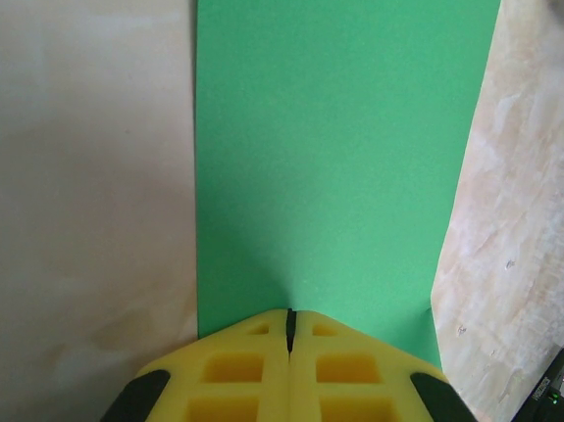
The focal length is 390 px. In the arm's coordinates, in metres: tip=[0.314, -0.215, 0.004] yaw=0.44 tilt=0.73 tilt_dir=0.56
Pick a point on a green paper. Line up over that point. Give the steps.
Green paper: pixel (341, 60)
Going straight down, the gripper lands at: (289, 330)
Offset right in the picture ≈ 0.012 m
Offset up in the picture ≈ 0.062 m
Picture right, in the arm's axes = (cos(yaw), sin(yaw)) = (cos(0.44), sin(0.44)) = (0.905, 0.426)
Picture up, in the arm's axes = (-sin(yaw), cos(yaw)) = (-0.426, 0.905)
Move = offset right × picture right + offset up × picture up = 0.012 × (0.905, 0.426) + 0.062 × (-0.426, 0.905) = (-0.016, 0.061) m
Goal = tip + move = (0.314, -0.215) + (-0.016, 0.061) = (0.298, -0.154) m
Distance to move = √((-0.016)² + 0.061²) = 0.063 m
Lined up already (within 0.02 m)? 0.063 ≥ 0.02, so no
